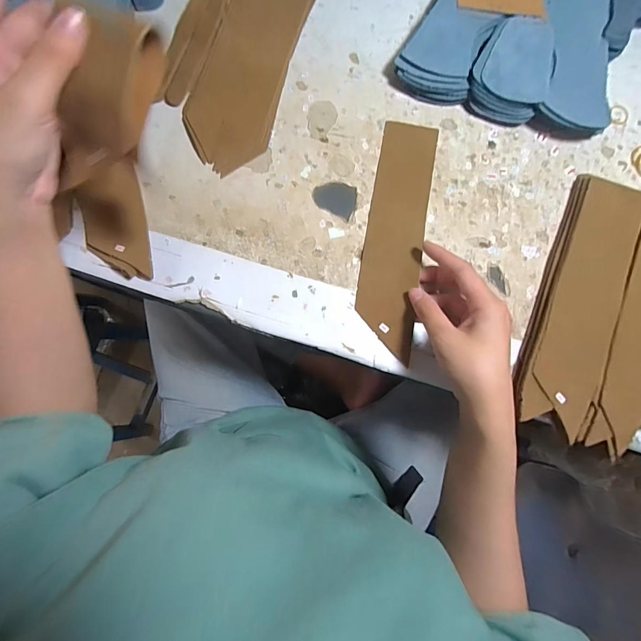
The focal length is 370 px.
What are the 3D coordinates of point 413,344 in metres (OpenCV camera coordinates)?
(0.085, 0.021, 0.354)

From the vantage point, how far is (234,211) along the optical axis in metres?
0.35

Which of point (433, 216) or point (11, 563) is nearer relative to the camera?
point (11, 563)

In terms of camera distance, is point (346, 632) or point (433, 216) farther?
point (433, 216)

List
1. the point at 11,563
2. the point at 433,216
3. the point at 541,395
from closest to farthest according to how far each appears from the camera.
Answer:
the point at 11,563 < the point at 541,395 < the point at 433,216

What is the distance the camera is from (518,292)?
1.210 ft

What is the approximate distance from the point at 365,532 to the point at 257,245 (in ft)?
0.80

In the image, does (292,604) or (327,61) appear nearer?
(292,604)

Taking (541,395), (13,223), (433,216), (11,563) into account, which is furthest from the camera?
(433,216)

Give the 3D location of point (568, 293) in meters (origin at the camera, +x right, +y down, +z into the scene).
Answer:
(0.218, -0.026, 0.347)

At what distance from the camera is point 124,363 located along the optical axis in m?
1.15

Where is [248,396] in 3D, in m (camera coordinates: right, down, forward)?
(-0.101, 0.102, 0.506)

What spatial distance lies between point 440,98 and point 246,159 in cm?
20.3

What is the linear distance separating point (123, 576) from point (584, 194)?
0.45 m

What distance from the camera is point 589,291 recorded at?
34.8 cm

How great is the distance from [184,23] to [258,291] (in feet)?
0.95

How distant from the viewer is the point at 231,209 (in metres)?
0.35

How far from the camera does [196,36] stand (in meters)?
0.35

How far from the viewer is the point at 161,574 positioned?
16.7 centimetres

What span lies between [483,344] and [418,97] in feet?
0.86

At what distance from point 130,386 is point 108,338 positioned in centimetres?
17.0

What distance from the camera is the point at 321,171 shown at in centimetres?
36.0

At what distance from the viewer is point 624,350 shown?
0.35m
